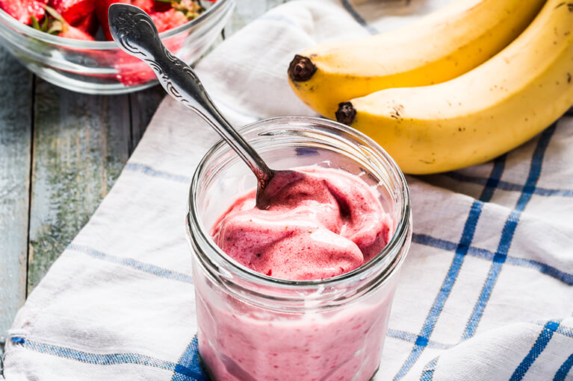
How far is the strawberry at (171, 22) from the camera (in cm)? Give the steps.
Edges: (154, 24), (183, 14)
True size ~ 1.9 cm
Apparent size = sqrt((183 - 154)**2 + (24 - 14)**2) = 31 px
Focal length ~ 1200 px
Depth = focal length * true size / apparent size = 1200 * 1.9 / 31 = 73.5 cm
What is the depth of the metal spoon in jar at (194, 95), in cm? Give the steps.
Edges: (108, 13), (282, 195)
True size ~ 11.3 cm
Apparent size = sqrt((282 - 108)**2 + (195 - 13)**2) = 252 px
Depth = focal length * true size / apparent size = 1200 * 11.3 / 252 = 53.8 cm
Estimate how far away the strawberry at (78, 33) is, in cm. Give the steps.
Edges: (62, 27), (94, 41)
True size ~ 2.1 cm
Apparent size = sqrt((94 - 62)**2 + (41 - 27)**2) = 35 px
Depth = focal length * true size / apparent size = 1200 * 2.1 / 35 = 72.0 cm
